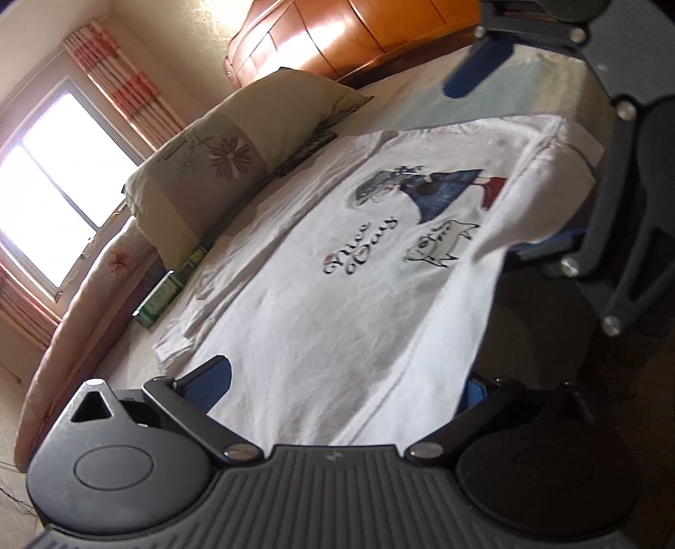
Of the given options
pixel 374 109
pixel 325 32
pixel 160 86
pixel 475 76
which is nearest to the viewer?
pixel 475 76

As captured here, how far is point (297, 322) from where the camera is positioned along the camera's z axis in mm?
261

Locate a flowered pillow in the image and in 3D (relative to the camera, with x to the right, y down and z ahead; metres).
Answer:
(220, 169), at (-0.267, -0.270, 0.668)

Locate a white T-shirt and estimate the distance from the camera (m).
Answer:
(338, 275), 0.273 m

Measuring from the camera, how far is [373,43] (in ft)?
2.627

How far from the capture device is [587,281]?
8.8cm

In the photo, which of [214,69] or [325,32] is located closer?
[325,32]

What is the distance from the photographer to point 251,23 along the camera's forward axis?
110.2cm

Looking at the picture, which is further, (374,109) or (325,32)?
(325,32)

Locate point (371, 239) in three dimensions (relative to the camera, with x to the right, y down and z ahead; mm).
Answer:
(34, -40, 277)

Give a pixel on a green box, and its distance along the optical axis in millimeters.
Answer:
(163, 296), 606 millimeters

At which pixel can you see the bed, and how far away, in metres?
(441, 101), 0.412 metres

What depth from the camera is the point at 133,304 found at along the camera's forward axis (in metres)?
0.835

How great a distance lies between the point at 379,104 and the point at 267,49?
986 millimetres

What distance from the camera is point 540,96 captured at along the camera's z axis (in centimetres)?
25.7

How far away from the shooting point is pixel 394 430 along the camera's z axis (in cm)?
13.7

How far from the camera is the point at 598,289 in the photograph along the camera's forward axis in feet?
0.275

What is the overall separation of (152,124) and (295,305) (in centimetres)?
259.5

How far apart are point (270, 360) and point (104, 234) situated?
2.636 meters

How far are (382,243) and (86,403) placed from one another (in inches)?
9.34

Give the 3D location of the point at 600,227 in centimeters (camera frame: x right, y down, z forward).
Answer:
(9.1, -2.0, 7.7)
